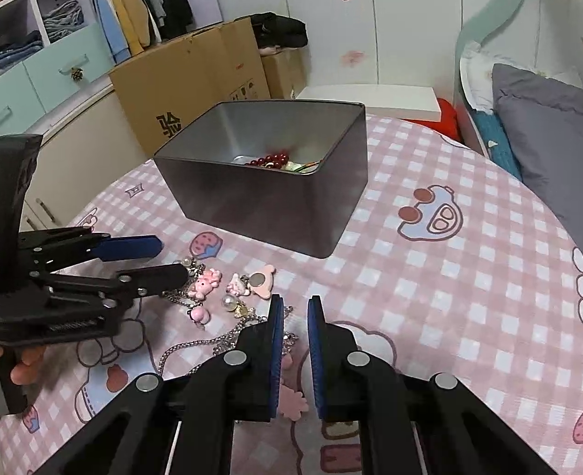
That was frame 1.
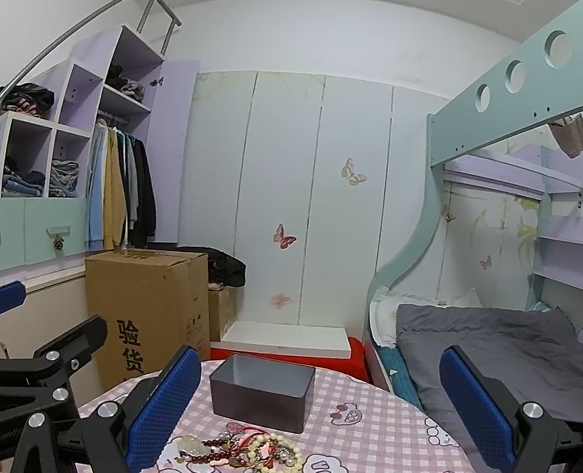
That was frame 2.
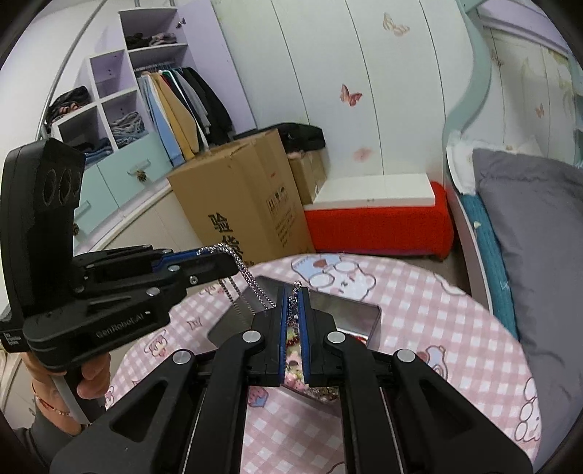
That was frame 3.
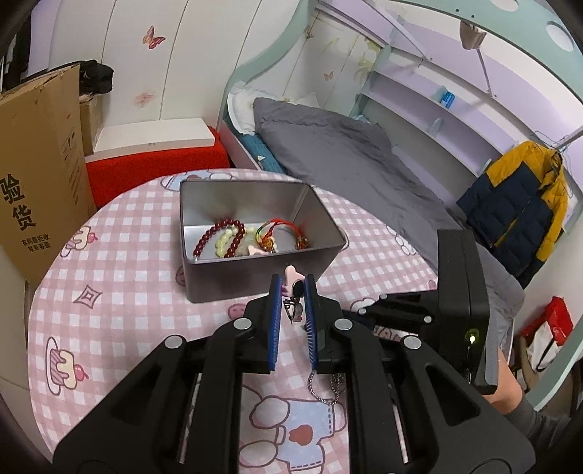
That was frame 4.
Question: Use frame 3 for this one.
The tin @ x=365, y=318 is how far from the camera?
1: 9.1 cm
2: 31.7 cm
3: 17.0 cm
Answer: 3: 17.0 cm

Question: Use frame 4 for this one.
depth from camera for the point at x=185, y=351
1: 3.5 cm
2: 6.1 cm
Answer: 2: 6.1 cm

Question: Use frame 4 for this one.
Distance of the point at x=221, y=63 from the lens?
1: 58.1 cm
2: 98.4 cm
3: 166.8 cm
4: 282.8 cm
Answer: 2: 98.4 cm

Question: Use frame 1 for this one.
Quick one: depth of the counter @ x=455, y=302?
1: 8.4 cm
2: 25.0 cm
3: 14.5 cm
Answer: 3: 14.5 cm

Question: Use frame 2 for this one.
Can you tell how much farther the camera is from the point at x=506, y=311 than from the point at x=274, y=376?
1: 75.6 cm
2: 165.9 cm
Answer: 1: 75.6 cm

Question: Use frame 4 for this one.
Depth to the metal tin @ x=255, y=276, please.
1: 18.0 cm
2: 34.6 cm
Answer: 1: 18.0 cm

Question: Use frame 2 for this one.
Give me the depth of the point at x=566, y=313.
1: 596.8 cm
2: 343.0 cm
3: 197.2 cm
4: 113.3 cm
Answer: 4: 113.3 cm

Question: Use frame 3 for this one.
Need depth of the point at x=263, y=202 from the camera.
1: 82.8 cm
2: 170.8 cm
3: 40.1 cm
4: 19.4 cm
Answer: 1: 82.8 cm

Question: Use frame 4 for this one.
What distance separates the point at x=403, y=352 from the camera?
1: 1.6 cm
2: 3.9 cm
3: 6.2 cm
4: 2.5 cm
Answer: 3: 6.2 cm

